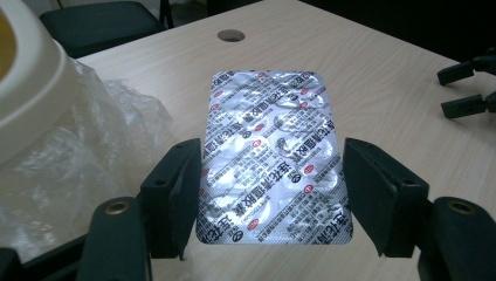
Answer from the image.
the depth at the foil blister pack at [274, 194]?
~91mm.
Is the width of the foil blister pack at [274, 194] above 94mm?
No.
